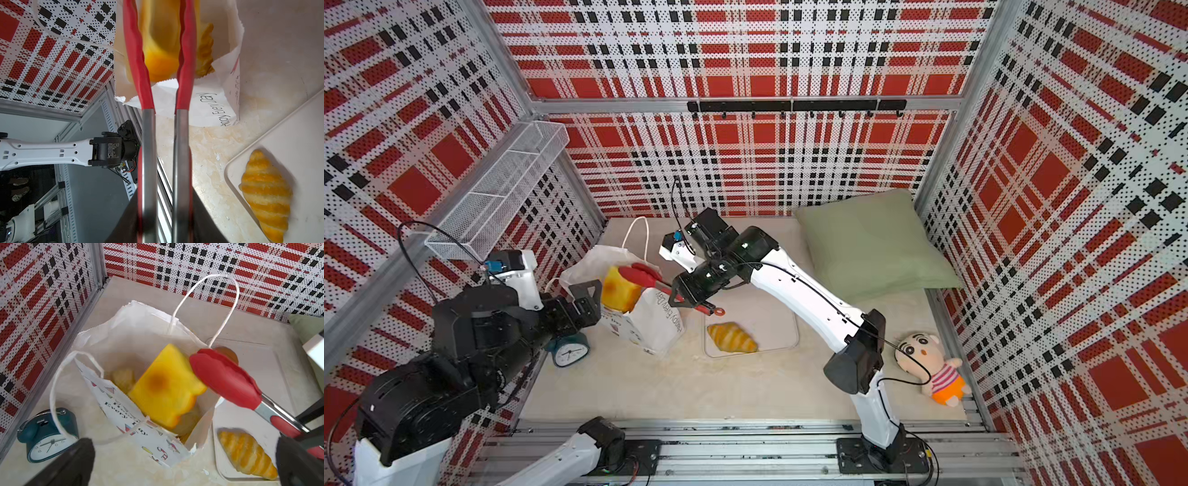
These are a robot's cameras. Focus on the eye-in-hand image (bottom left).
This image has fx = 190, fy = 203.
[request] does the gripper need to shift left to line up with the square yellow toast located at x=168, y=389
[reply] Yep
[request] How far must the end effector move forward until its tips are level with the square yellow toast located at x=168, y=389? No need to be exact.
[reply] Roughly 13 cm.
